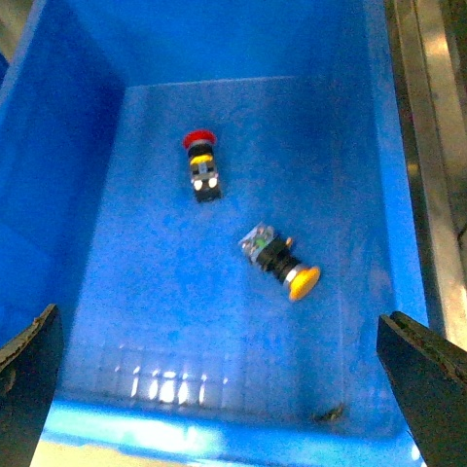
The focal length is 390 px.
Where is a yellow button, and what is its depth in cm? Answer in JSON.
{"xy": [306, 279], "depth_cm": 36.1}
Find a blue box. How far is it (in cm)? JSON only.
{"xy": [194, 362], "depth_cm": 36.9}
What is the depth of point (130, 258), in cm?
43.8
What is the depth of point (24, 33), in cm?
40.0
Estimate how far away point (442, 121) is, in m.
0.454
